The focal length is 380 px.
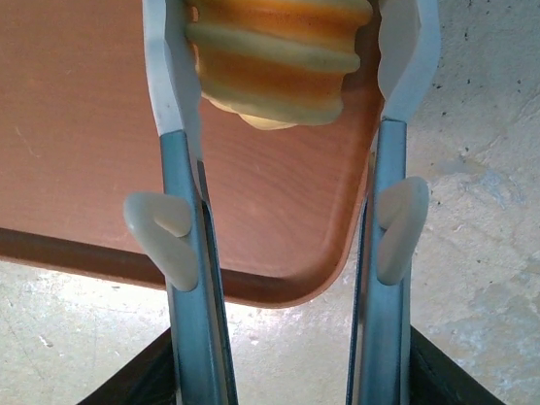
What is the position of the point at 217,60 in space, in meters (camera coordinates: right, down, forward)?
(-0.016, -0.043, 0.118)

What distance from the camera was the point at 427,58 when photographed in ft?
0.309

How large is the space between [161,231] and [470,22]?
5.80 inches

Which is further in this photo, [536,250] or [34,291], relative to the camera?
[34,291]

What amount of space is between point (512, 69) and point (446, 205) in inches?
2.44

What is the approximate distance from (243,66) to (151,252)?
0.068 meters

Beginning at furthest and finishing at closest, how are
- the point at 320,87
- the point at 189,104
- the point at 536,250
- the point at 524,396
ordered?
the point at 524,396
the point at 536,250
the point at 320,87
the point at 189,104

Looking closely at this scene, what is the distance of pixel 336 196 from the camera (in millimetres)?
168

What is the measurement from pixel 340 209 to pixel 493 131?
74mm

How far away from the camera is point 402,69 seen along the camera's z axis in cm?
9.4

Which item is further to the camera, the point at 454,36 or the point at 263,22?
the point at 454,36

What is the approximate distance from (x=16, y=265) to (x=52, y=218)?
36 mm

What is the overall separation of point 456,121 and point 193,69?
11.4 cm

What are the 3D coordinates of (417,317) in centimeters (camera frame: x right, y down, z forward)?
(7.3, 5.7, 18.6)

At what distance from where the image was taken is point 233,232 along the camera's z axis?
0.177 meters

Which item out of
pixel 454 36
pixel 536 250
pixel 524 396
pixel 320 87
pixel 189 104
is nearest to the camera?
pixel 189 104

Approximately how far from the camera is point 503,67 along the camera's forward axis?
153 millimetres

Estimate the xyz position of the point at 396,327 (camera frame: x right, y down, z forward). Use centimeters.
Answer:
(2.5, 2.5, 7.4)

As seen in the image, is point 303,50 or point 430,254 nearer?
point 303,50

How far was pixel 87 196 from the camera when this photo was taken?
0.177 meters

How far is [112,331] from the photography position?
0.200 metres

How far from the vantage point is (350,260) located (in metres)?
0.180

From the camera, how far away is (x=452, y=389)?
2.43 inches
